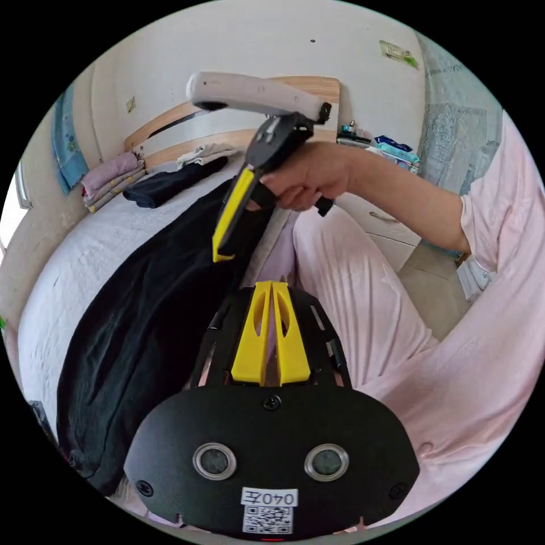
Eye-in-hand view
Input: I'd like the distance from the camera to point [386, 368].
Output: ~219 mm
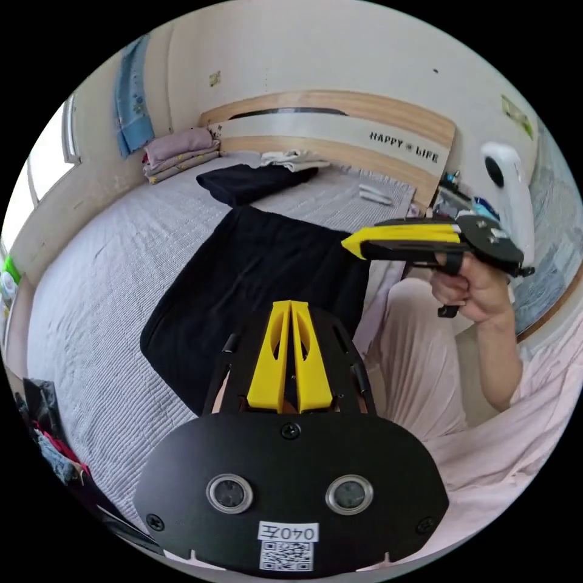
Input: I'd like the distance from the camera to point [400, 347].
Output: ~332 mm
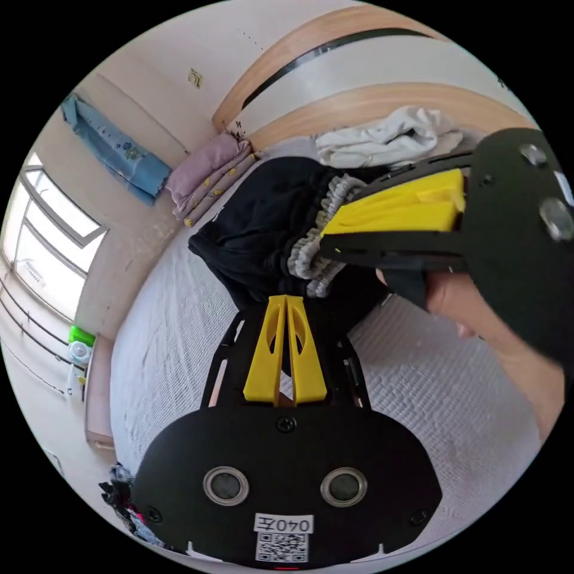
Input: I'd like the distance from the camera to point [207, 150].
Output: ~955 mm
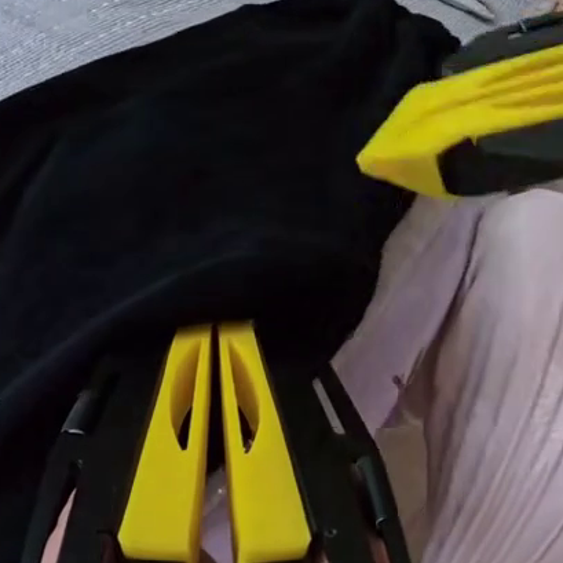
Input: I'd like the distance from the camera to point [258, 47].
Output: ~304 mm
